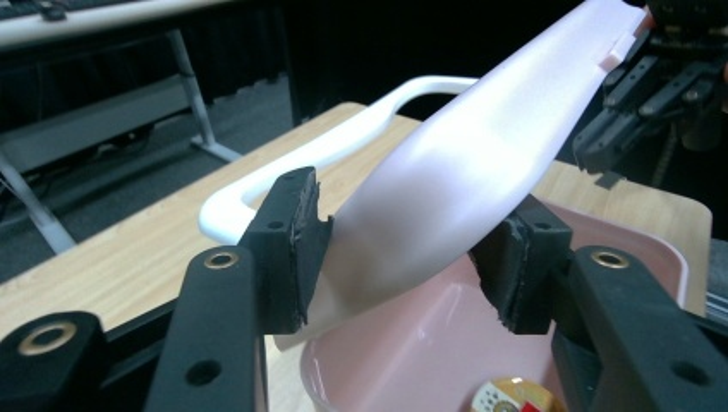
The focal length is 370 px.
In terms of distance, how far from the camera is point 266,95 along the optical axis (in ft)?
8.04

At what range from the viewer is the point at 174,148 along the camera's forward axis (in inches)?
75.86

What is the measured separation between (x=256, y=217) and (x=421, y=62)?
1.32 metres

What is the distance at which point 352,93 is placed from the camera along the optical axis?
160.4 cm

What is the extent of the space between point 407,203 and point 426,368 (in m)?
0.27

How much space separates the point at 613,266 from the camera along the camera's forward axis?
0.226 ft

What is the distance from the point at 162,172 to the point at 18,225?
1.851 ft

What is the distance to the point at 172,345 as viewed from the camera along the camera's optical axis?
0.172 ft

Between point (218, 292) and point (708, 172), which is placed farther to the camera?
point (708, 172)

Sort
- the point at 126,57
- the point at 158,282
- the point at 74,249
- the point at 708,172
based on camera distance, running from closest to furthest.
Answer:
the point at 158,282 < the point at 74,249 < the point at 708,172 < the point at 126,57

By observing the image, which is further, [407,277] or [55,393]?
[407,277]

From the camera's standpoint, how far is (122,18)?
1015mm

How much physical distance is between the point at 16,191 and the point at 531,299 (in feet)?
5.98

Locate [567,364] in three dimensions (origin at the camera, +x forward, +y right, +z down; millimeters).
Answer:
(70, 38, 30)

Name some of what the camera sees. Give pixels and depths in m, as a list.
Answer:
- pale lid (464, 172): 0.083 m

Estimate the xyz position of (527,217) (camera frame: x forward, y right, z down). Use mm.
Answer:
(84, 37, 2)

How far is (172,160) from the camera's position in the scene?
6.028ft

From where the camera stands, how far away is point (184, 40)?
2.03 metres
